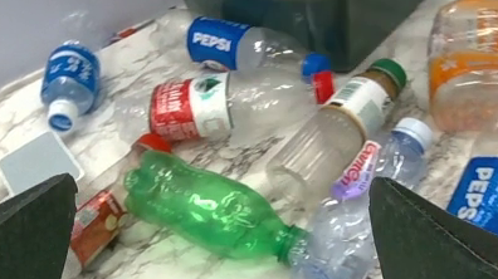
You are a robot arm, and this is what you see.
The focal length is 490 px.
[request] need width of the red label @ (171,109)
Answer in centimetres. Number only.
[reply] 4.4
[request] Compare the depth of the orange juice bottle @ (493,50) and the red label @ (171,109). Which is farther?
[reply] red label
